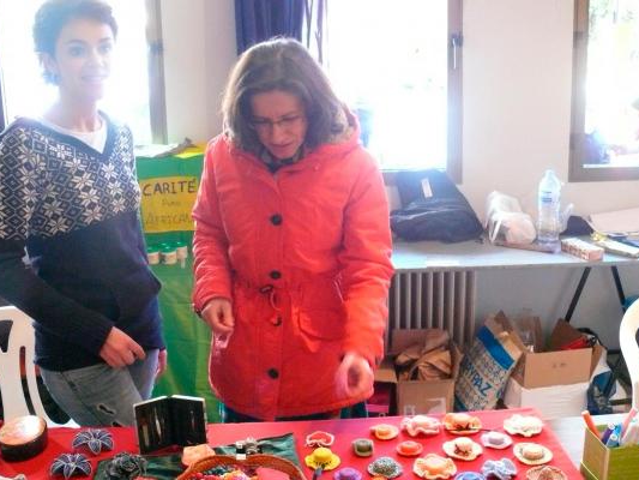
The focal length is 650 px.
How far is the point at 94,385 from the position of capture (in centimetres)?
134

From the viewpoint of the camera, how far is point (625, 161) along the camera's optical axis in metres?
3.03

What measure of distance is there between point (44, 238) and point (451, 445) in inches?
33.3

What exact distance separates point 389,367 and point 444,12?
155cm

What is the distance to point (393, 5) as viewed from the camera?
2874 millimetres

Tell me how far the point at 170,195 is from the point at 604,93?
6.52 ft

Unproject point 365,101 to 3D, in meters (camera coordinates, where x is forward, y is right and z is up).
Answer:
(2.89, 0.20, 0.61)

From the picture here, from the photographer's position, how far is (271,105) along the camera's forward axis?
1.21 metres

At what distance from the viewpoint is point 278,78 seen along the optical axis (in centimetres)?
120

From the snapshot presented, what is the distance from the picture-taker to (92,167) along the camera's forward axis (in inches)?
51.0

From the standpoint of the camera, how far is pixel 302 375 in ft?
4.24

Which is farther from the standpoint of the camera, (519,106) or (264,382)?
(519,106)

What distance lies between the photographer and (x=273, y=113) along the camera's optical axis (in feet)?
3.98

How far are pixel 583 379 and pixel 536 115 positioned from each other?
3.79 ft

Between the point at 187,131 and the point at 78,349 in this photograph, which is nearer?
the point at 78,349

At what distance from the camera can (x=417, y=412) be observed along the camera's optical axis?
8.50 feet

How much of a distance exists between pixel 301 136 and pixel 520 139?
75.9 inches

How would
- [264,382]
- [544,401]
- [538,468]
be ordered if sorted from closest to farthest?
[538,468]
[264,382]
[544,401]

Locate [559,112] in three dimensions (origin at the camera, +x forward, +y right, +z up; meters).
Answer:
(2.90, 1.07, 0.57)

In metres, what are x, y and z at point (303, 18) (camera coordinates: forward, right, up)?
(2.65, -0.06, 0.90)

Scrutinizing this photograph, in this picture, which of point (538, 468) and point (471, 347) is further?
point (471, 347)

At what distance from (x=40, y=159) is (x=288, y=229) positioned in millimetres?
475

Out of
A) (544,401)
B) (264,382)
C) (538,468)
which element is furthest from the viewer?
(544,401)
